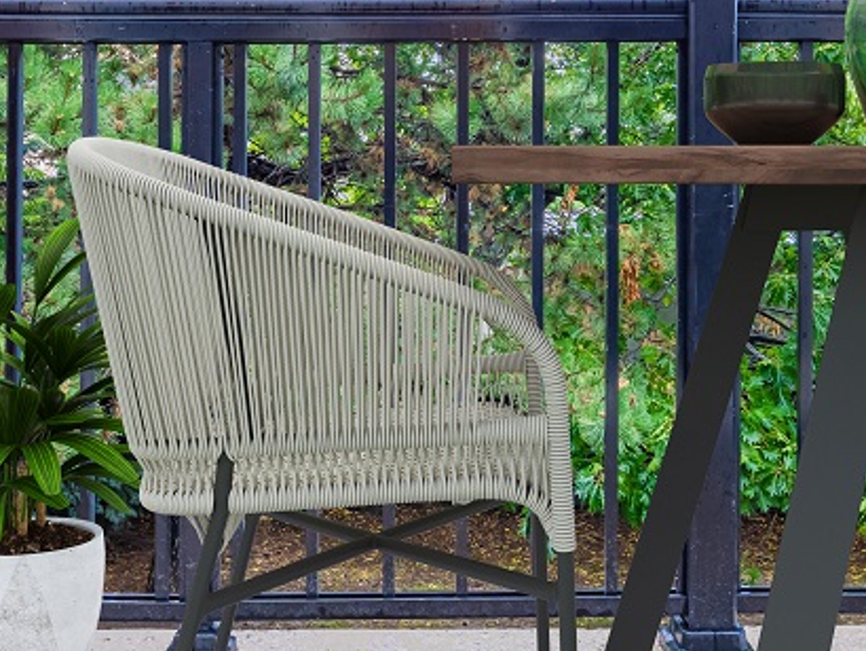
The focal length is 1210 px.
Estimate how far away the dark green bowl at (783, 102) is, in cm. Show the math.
Opposite edges: (703, 102), (845, 101)
Real span ~ 17.5 cm
Span in the image = sqrt((845 - 703)**2 + (102 - 101)**2) = 142 px
Depth = focal length * real span / span in the image = 1210 * 17.5 / 142 = 149.1 cm
